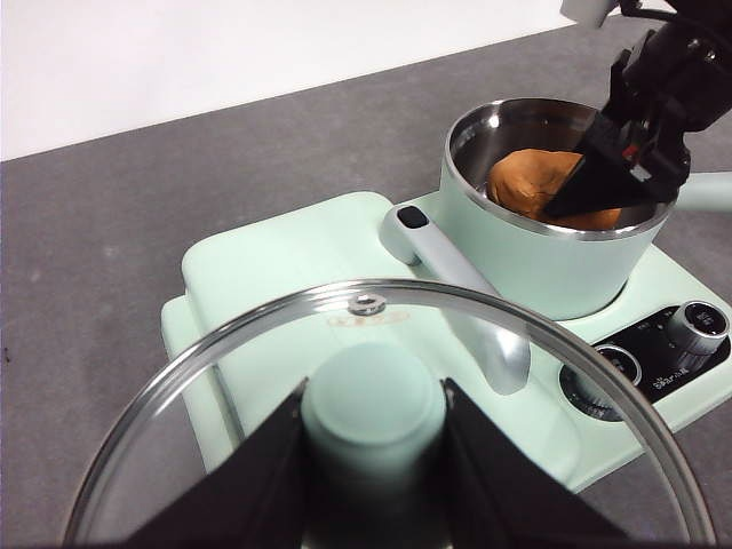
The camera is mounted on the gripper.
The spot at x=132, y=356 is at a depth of 0.405m.
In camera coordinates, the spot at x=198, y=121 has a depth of 0.633m.
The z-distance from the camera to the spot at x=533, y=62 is 0.758m.
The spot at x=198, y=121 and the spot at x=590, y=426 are 0.545m apart.
